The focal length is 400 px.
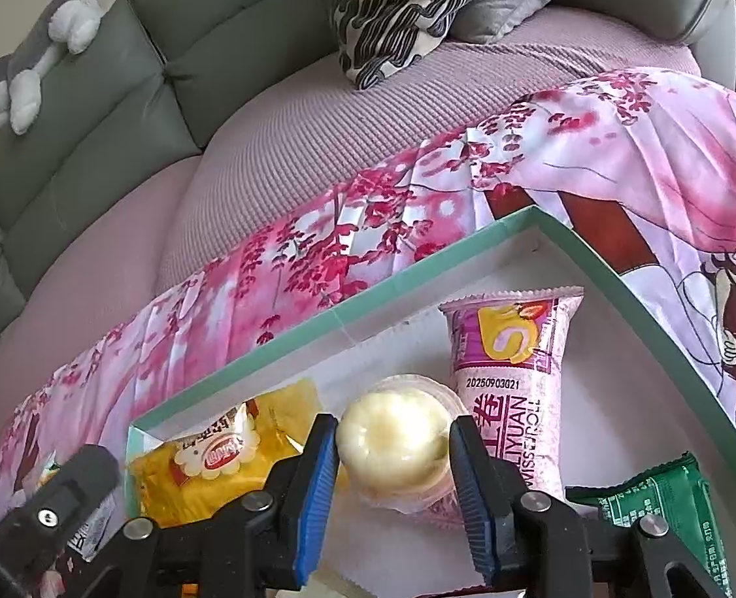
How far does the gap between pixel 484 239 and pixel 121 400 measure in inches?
12.60

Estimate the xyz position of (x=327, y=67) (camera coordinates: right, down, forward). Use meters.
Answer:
(-0.072, -0.394, 0.601)

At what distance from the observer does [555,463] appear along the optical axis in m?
0.115

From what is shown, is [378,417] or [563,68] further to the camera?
[563,68]

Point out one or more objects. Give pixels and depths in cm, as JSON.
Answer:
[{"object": "pink Swiss roll packet", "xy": [512, 389], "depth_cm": 13.0}, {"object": "pale jelly cup", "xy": [391, 440], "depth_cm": 10.0}, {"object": "tray", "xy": [315, 332], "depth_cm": 21.5}]

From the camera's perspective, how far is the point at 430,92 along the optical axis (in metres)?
0.384

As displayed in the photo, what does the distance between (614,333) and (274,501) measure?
0.149 metres

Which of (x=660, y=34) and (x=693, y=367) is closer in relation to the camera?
(x=693, y=367)

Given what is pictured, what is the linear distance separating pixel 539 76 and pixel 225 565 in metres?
0.453

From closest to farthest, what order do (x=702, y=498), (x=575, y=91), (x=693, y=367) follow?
(x=702, y=498), (x=693, y=367), (x=575, y=91)

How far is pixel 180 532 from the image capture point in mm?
68

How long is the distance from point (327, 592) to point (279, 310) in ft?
0.608

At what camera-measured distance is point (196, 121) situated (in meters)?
0.811

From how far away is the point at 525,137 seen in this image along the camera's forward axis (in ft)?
0.918

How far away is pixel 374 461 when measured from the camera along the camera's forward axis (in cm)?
10.0

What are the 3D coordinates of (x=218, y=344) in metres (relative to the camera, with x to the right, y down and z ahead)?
(-0.109, 0.032, 0.278)

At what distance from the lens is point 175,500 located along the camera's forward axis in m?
0.149

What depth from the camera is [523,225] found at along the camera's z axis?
197 millimetres
